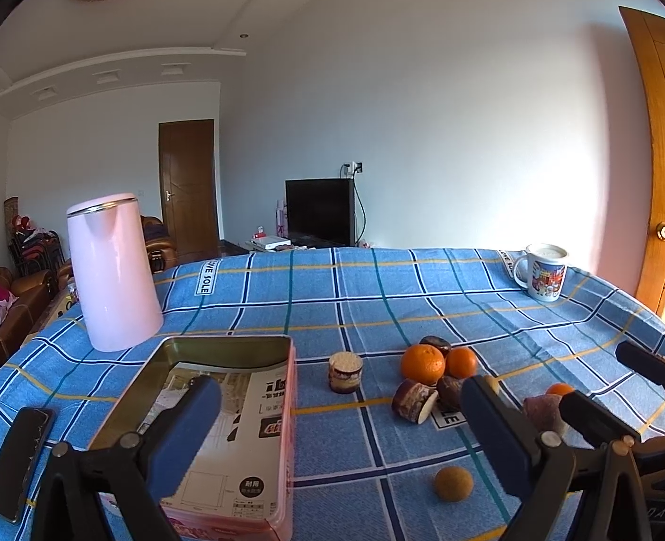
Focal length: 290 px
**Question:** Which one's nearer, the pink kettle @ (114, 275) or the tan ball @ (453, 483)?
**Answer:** tan ball

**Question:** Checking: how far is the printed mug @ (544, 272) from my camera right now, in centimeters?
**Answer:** 44.1

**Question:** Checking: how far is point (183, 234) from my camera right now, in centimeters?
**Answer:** 399.6

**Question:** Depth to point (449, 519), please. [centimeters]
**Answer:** 12.5

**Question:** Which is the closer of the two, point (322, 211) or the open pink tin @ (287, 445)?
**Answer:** open pink tin @ (287, 445)

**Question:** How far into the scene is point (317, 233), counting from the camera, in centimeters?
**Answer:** 205.3

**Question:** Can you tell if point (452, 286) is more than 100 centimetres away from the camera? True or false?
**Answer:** false

